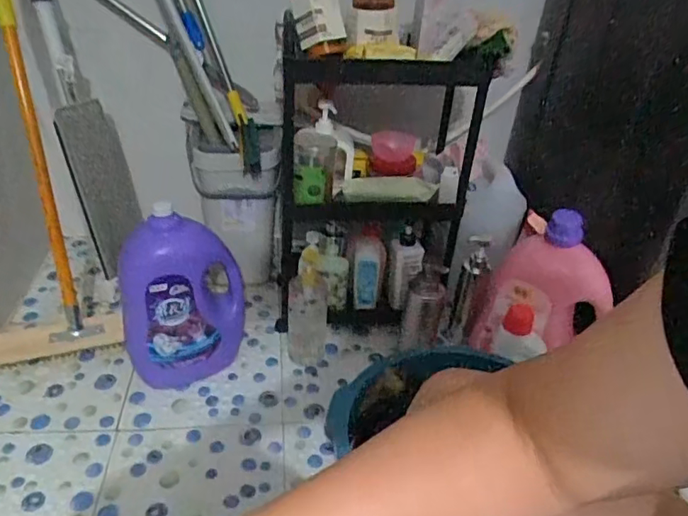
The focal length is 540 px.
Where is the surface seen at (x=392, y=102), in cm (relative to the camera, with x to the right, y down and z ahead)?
(9.4, -30.2, 105.7)

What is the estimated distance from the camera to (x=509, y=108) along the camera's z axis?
135.7 centimetres

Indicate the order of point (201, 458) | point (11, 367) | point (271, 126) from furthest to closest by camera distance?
point (271, 126) > point (11, 367) > point (201, 458)

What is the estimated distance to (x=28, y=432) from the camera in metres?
0.912

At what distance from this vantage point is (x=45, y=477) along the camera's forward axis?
0.852 metres

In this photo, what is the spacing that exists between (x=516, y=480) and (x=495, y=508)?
0.066 feet

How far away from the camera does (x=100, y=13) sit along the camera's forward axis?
46.44 inches

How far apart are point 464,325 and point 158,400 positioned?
0.654m

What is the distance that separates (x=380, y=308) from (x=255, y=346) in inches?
10.81

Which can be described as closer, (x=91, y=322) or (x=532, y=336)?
(x=532, y=336)

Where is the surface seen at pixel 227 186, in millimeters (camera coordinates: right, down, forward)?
(-239, -147, 1100)

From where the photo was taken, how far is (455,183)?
103.4cm

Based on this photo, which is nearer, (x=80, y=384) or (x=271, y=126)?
(x=80, y=384)

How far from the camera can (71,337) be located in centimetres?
103.6

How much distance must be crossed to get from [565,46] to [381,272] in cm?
55.6

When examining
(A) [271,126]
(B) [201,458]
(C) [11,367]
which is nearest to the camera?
(B) [201,458]

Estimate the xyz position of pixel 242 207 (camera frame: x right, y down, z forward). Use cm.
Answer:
(-21.5, -10.7, 114.0)

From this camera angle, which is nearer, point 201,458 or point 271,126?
point 201,458

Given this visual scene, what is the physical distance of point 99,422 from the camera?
94.5 cm

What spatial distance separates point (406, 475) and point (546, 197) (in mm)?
1001

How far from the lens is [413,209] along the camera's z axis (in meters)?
1.067

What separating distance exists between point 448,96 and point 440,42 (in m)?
0.102

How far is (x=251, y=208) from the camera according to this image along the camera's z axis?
1.148 metres
